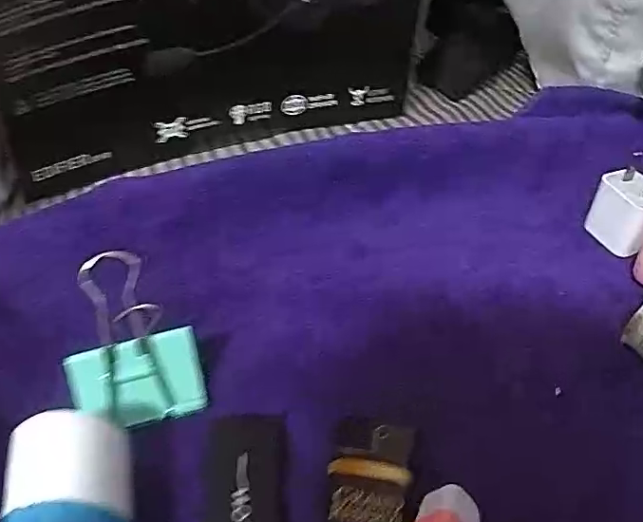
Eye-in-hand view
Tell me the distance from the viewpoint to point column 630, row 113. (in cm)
Around 26 centimetres.

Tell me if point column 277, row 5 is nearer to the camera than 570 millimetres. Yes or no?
Yes.

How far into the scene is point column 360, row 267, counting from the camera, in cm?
It's about 22 centimetres away.

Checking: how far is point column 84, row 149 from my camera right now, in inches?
About 11 inches.

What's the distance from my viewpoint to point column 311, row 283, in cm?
It's 22 centimetres away.

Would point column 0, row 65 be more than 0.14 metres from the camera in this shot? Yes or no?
Yes.

